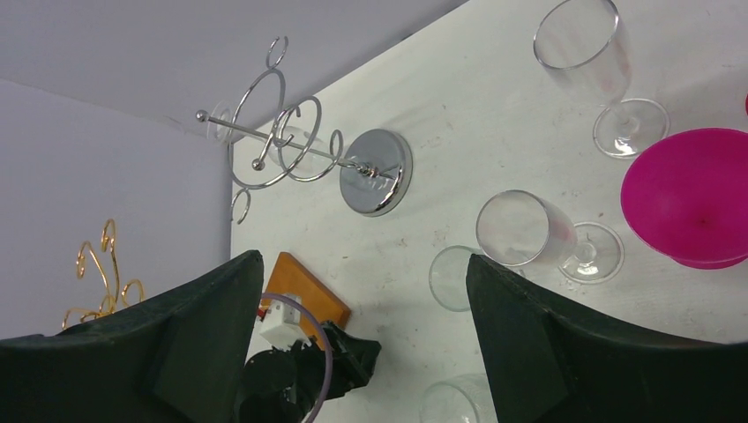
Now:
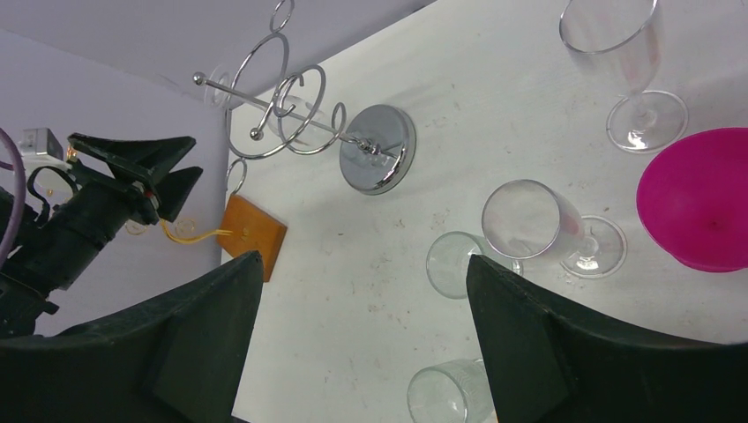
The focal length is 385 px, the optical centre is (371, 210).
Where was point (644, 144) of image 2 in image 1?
[631, 150]
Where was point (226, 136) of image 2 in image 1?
[229, 169]
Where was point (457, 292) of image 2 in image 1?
[461, 305]
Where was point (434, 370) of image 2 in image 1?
[444, 384]
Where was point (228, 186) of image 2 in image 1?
[233, 216]
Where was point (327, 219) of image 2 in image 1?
[331, 244]
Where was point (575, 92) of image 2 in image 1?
[560, 105]
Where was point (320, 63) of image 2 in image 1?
[315, 94]
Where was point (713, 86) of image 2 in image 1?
[689, 91]
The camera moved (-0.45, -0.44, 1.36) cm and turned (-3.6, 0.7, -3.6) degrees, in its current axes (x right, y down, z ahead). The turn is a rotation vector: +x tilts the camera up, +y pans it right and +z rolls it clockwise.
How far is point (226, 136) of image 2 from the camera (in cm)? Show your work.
Match in image 1: (229, 169)
Lens distortion: small
With the camera's turn undone = (229, 169) rotated by (3.6, -0.7, 3.6) degrees = (226, 135)
Disparity in y = 135 − 136 = -1 px, too small to triangulate
Estimated depth ≈ 94.4 cm
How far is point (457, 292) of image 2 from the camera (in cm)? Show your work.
Match in image 1: (461, 305)
Lens distortion: small
With the camera's turn undone = (461, 305) rotated by (3.6, -0.7, 3.6) degrees = (450, 285)
Disparity in x = 450 − 457 = -7 px, too small to triangulate
Estimated depth ≈ 37.6 cm
